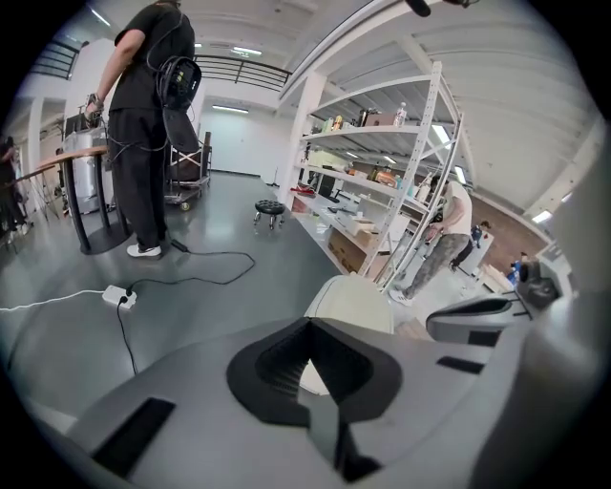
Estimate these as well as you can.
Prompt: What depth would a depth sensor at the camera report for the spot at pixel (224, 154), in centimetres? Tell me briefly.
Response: The depth is 392.4 cm.

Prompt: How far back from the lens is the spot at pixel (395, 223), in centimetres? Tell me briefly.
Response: Around 111.8 cm.

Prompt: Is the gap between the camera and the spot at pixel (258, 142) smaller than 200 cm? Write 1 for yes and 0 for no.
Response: 0

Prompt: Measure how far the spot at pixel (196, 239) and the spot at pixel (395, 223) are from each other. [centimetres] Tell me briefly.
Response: approx 166.3 cm

